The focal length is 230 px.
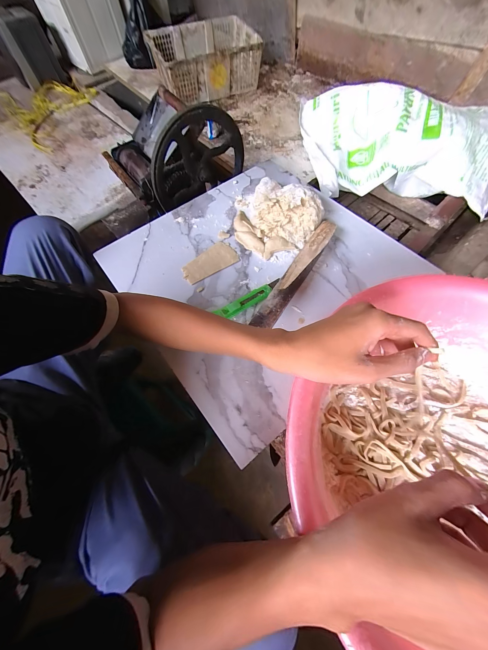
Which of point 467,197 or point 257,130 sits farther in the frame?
point 257,130

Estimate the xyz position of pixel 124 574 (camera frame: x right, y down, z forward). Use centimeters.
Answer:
(-15.8, 33.1, 30.3)

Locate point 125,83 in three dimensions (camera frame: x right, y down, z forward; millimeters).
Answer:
(-591, -1201, 1139)

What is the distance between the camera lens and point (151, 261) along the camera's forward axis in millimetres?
458

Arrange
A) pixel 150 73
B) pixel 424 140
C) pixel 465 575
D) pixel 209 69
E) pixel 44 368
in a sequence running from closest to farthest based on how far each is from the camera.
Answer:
pixel 465 575 < pixel 44 368 < pixel 424 140 < pixel 209 69 < pixel 150 73

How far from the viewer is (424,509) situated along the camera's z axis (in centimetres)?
15.4

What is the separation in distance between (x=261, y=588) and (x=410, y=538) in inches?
4.60

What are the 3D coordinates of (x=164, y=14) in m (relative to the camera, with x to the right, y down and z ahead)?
(-0.345, -1.357, 0.999)

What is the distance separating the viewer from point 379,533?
151 millimetres

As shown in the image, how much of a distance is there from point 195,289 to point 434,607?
1.370 feet

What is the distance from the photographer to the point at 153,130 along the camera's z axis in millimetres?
609

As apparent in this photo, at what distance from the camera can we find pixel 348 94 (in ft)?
2.606

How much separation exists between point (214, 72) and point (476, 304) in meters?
1.297

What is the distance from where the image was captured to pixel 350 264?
17.14 inches

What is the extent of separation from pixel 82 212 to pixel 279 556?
1096mm

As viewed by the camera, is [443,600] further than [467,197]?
No

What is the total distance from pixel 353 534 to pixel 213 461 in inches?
43.05

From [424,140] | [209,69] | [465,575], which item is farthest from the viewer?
[209,69]

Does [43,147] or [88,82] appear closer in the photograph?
[43,147]

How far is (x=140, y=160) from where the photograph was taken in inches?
22.96

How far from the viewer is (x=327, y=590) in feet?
0.480

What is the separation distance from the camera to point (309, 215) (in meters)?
0.450

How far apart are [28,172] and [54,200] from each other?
22.3 centimetres
